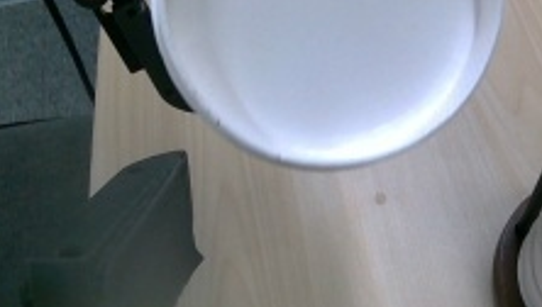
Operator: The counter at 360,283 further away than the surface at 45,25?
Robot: No.
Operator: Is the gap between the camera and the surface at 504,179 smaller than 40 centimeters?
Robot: Yes.
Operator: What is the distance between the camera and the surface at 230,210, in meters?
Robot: 0.279 meters.
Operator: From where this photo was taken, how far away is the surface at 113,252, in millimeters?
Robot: 71 millimeters.
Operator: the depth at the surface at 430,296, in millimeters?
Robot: 239 millimeters.
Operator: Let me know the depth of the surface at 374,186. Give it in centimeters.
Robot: 27.3 centimeters.
